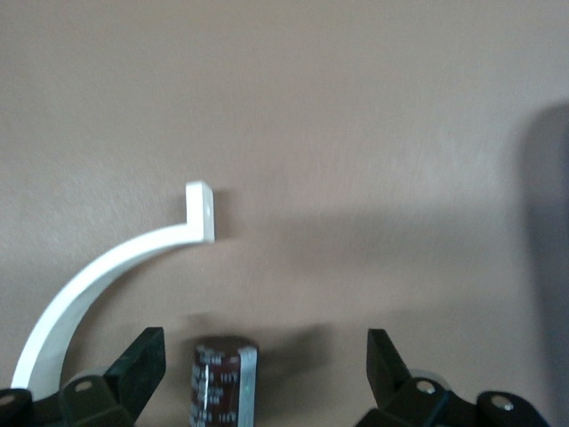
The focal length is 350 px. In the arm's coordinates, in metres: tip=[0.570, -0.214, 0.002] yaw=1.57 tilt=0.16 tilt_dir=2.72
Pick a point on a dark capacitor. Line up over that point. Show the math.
Dark capacitor: at (224, 383)
Spot straight below the gripper: (265, 342)
Error right in the image ≈ -0.017 m
Error up in the image ≈ -0.008 m
Image right, in the arm's axes = (cos(yaw), sin(yaw)) = (cos(1.57), sin(1.57)) = (0.001, 1.000)
Image up, in the arm's axes = (-sin(yaw), cos(yaw)) = (-1.000, 0.001)
Move = error right · image right + error up · image up = -0.017 · (0.001, 1.000) + (-0.008) · (-1.000, 0.001) = (0.008, -0.017) m
New position = tip + move = (0.570, -0.214) + (0.008, -0.017) = (0.578, -0.231) m
Distance to move = √(0.008² + (-0.017)²) = 0.019 m
Lined up to begin with (within 0.02 m)? 0.019 < 0.02, so yes
